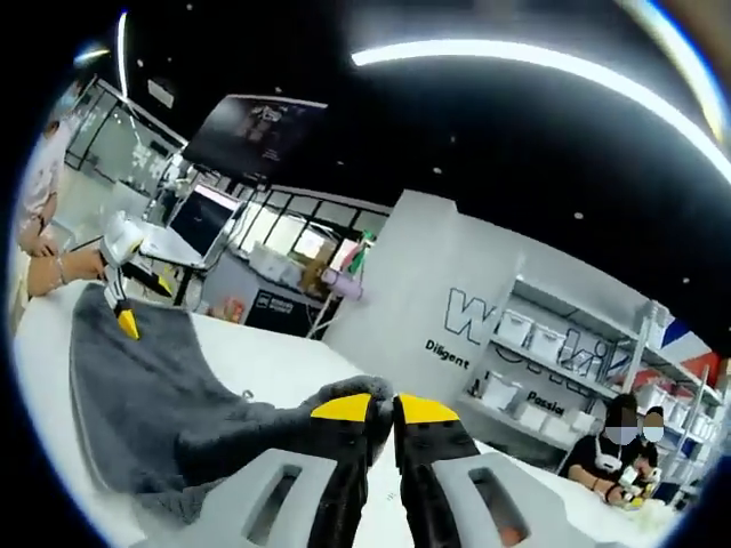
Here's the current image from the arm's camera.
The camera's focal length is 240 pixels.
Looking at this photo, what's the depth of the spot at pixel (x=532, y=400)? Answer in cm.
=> 195.6 cm
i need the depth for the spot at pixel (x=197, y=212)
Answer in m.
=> 0.676 m
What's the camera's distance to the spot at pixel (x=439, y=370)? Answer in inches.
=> 96.6 in
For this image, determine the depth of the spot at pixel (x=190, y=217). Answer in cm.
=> 67.5 cm
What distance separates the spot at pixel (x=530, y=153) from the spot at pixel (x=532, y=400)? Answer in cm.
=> 243.3 cm
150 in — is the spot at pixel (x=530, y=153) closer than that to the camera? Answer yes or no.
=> Yes
